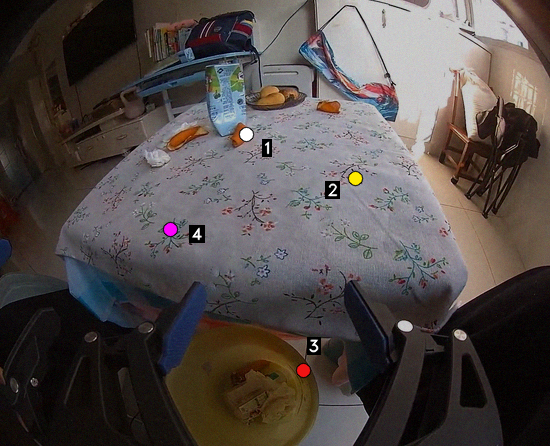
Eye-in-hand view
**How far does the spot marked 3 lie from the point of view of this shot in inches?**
9.4

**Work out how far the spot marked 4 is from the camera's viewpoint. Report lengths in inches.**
6.9

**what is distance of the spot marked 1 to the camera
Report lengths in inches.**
11.7

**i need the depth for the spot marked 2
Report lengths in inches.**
8.3

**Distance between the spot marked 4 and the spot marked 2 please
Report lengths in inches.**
7.6

